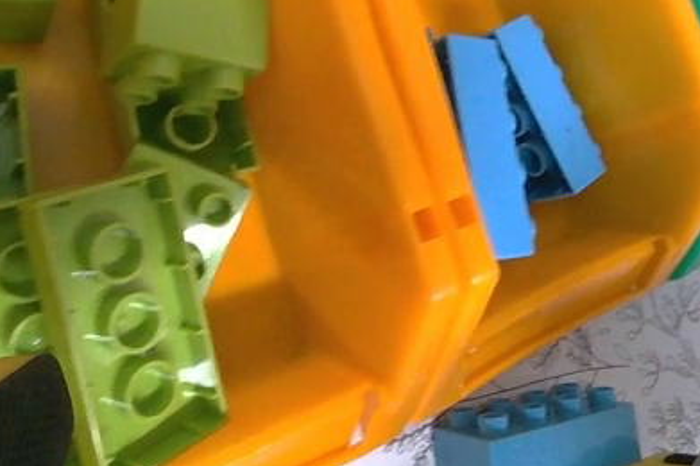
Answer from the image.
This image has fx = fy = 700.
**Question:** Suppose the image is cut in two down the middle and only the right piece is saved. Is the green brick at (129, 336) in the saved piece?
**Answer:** No

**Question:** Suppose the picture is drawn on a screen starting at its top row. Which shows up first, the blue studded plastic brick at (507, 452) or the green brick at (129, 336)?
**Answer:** The green brick

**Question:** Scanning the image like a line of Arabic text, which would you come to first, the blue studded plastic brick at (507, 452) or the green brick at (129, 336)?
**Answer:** The blue studded plastic brick

